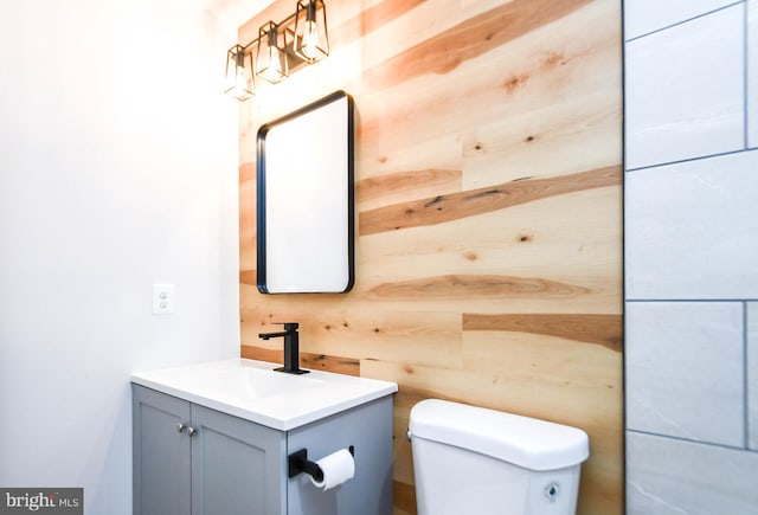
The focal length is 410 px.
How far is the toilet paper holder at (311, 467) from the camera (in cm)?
93.8
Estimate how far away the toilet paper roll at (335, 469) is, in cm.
93.1
